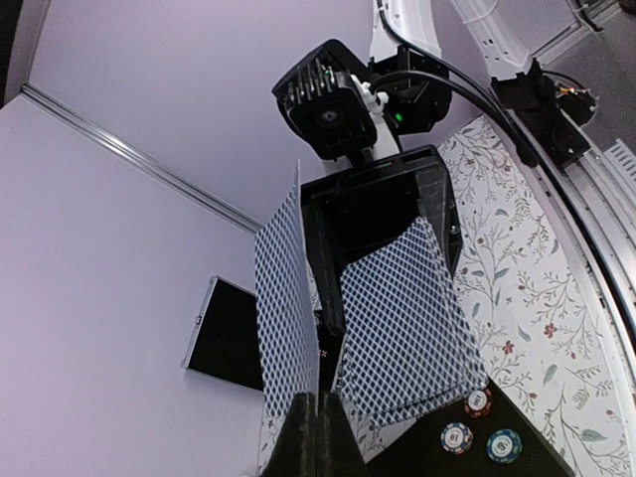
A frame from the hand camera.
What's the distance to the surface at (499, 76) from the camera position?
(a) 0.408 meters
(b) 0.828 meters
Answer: a
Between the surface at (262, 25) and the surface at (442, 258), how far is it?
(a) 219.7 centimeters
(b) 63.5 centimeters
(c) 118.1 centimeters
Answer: b
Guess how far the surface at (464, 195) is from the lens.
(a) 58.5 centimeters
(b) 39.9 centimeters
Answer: a
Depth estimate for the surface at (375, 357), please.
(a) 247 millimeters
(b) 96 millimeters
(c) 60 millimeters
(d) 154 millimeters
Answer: d
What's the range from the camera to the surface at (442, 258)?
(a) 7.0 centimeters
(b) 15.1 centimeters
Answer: b
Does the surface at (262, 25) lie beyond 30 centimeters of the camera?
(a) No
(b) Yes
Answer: b
